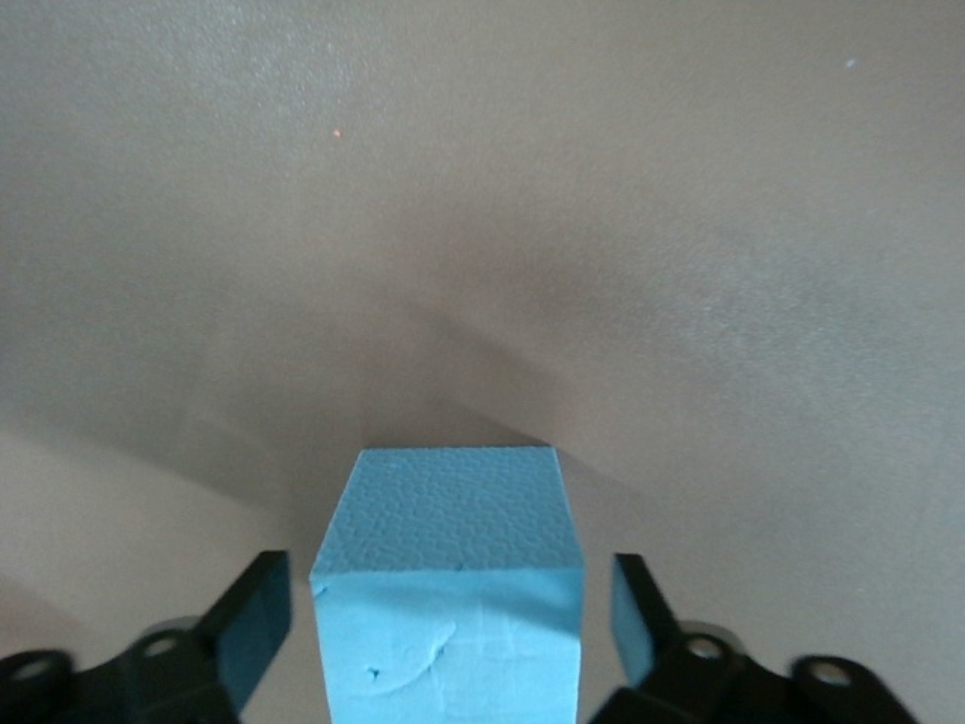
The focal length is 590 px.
Quick sanity check: is the light blue block at pixel (447, 573) closer than 0.06 m to the end effector tips?
=> Yes.
